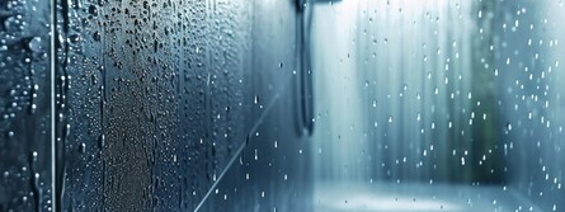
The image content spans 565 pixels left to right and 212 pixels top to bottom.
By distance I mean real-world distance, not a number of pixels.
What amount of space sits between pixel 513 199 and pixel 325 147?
1.92 ft

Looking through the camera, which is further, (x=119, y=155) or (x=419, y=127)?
(x=419, y=127)

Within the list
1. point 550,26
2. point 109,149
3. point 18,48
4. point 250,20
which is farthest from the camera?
point 550,26

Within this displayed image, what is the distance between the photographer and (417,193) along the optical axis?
2.35 metres

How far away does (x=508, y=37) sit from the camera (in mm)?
2245

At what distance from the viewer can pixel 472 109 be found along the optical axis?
2.28 metres

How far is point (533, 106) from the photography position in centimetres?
225

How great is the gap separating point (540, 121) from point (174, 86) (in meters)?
1.65

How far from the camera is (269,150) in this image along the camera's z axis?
5.69 feet

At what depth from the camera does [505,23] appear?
7.35 ft

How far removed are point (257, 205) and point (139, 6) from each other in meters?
0.90

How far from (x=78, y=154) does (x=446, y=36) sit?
187 cm

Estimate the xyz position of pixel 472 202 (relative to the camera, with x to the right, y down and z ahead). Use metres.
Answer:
(0.58, 0.29, 2.32)

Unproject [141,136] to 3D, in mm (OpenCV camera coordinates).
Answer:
(-132, 29, 730)

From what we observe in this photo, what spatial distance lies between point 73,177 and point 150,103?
0.24 metres

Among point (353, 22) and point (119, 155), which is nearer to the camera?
point (119, 155)

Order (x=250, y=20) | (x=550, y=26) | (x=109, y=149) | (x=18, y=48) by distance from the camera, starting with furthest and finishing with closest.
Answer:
(x=550, y=26) → (x=250, y=20) → (x=109, y=149) → (x=18, y=48)

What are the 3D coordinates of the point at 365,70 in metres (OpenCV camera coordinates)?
(0.25, -0.11, 2.33)

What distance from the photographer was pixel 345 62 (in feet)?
7.66

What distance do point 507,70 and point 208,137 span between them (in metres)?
1.43

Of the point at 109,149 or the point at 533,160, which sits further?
the point at 533,160

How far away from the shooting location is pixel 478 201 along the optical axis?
2.32m

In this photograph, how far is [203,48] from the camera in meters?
1.01
